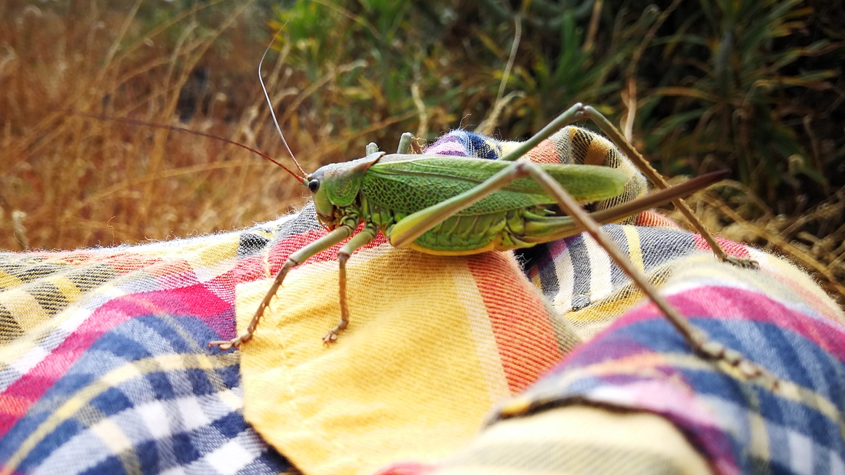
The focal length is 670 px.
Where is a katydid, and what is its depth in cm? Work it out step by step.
Position in the image: (488, 214)
Edge pixels: (316, 206), (749, 261)
Span in pixels = sqrt((749 - 316)**2 + (261 - 206)**2) = 436 px
True span ~ 6.2 cm
Depth = focal length * true span / span in pixels = 670 * 6.2 / 436 = 9.5 cm
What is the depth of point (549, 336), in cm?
7.7
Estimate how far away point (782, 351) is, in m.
0.061
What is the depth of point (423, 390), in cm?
7.7
